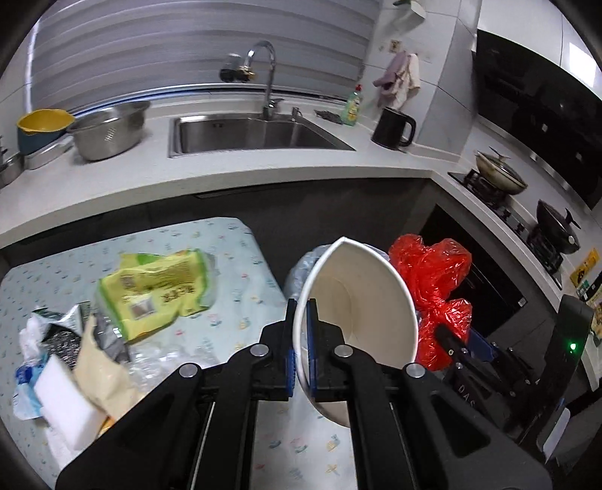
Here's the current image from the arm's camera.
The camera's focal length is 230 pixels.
Let me know the depth of the spot at pixel (305, 256). (in centimeters) Just the number.
Answer: 39.1
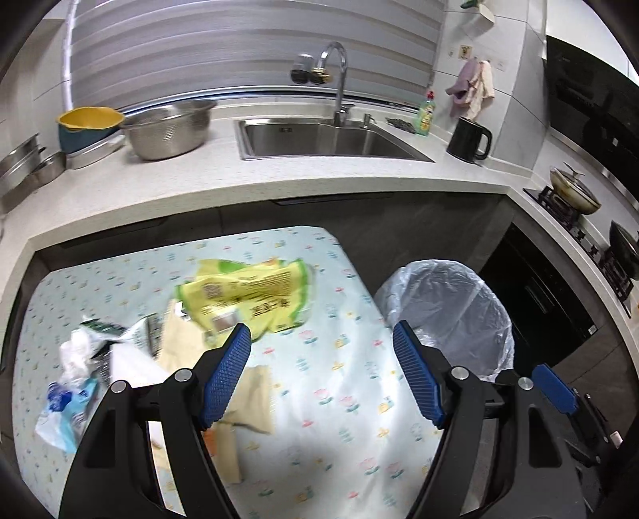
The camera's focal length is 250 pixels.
Let me know the depth of the spot at pixel (276, 319). (in centimeters) Just the number.
Answer: 29.0
